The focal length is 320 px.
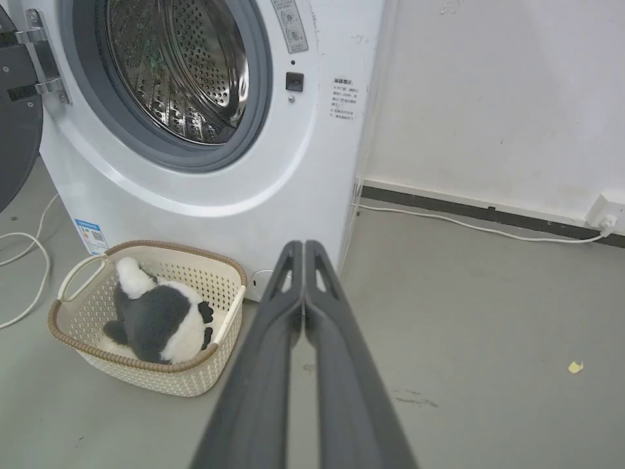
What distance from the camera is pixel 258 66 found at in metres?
0.431

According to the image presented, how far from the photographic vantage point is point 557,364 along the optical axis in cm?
65.9

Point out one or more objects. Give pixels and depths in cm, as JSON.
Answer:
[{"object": "socket", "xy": [612, 210], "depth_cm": 87.4}]

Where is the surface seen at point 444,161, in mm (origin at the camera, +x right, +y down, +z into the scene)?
(376, -209, 946)

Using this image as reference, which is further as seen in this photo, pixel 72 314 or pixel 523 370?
pixel 523 370

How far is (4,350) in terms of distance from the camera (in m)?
0.585

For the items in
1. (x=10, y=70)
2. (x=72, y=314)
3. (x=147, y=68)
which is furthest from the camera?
(x=147, y=68)

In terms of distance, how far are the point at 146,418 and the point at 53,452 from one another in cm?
14.7

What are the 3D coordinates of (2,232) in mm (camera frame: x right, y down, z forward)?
(-873, -7, 852)

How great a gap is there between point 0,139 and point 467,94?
0.963 m

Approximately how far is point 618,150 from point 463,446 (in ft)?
2.695

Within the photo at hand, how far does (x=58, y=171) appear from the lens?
2.032ft

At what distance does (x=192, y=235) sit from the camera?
0.611 m

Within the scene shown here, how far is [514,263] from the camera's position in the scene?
88.8 centimetres

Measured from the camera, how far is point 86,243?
0.736 metres

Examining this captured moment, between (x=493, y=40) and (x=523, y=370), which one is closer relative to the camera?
(x=523, y=370)

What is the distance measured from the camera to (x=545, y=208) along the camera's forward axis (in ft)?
3.115

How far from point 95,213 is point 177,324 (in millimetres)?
322
